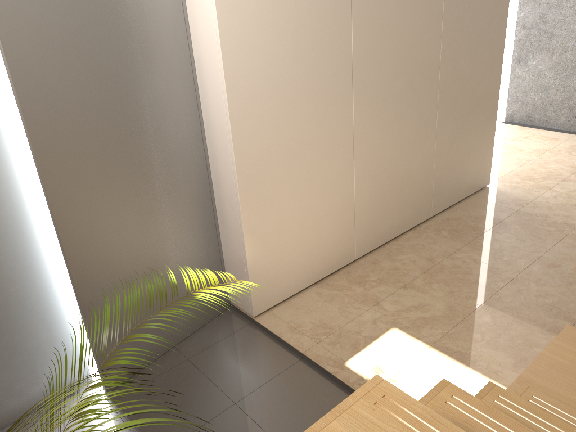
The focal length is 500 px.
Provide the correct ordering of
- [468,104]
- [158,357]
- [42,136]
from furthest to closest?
1. [468,104]
2. [158,357]
3. [42,136]

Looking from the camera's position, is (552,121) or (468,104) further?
(552,121)

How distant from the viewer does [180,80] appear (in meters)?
2.21

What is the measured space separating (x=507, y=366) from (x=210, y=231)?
60.3 inches

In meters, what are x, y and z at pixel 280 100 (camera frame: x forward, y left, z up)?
(2.35, 0.03, 0.54)

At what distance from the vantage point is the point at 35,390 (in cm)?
218

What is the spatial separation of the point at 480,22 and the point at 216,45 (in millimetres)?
2043

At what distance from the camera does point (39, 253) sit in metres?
2.03

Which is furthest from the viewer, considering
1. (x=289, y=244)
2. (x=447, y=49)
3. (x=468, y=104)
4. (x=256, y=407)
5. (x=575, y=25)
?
(x=575, y=25)

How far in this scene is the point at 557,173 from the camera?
4.14 meters

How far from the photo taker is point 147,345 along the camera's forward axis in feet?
7.87

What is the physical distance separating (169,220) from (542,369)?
1694 mm

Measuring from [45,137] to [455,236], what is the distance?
2.52m

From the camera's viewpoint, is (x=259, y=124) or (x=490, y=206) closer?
(x=259, y=124)

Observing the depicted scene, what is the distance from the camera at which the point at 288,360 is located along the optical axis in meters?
2.39

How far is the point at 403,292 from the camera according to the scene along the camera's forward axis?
277 cm

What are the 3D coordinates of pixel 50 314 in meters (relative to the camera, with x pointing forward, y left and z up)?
(2.13, 1.01, -0.42)

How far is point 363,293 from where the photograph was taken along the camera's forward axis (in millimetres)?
2792

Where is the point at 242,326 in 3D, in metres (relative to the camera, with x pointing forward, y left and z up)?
(2.65, 0.24, -0.59)

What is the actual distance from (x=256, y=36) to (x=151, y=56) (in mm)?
455

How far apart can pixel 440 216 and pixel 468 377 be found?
1602 mm

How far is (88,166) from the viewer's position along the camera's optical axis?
195 centimetres

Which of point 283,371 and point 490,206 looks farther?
point 490,206
